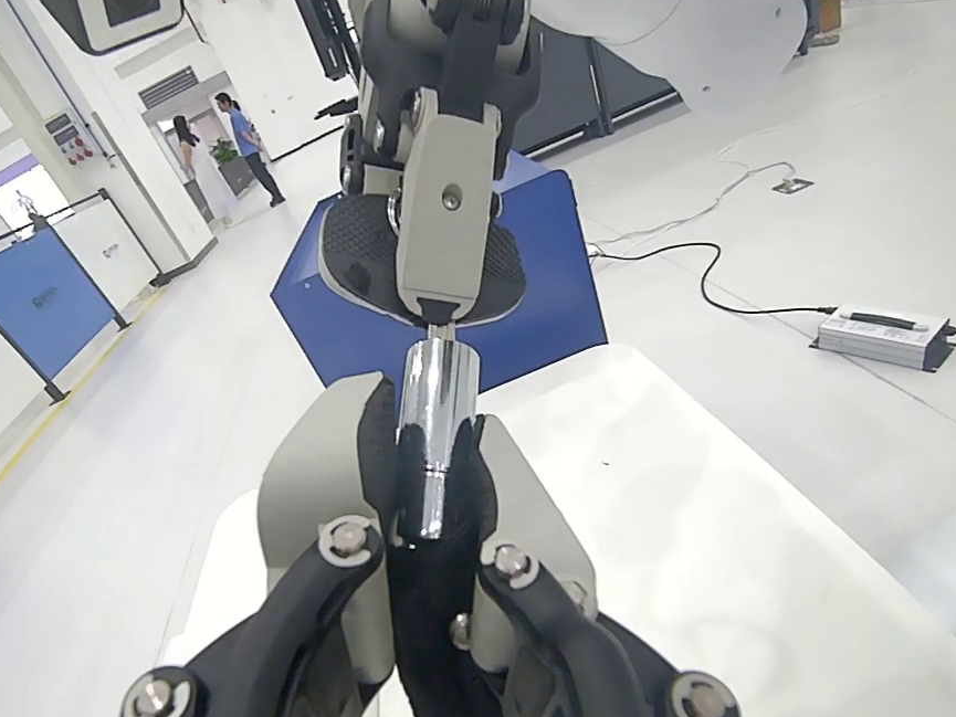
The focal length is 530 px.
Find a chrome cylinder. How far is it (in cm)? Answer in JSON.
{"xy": [442, 368], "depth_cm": 12.5}
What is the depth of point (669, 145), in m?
3.162
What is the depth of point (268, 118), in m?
6.504
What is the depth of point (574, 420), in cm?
59.6
